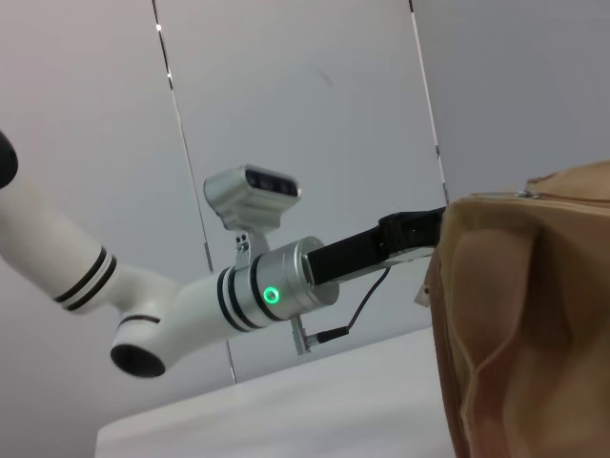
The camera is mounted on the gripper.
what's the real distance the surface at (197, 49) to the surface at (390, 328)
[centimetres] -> 54.2 centimetres
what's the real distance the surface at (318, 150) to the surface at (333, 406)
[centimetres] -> 41.4 centimetres
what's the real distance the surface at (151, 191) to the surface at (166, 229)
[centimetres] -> 6.0 centimetres
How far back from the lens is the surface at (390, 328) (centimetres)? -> 96.8 centimetres
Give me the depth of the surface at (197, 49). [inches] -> 34.7 inches
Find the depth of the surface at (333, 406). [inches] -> 27.7 inches
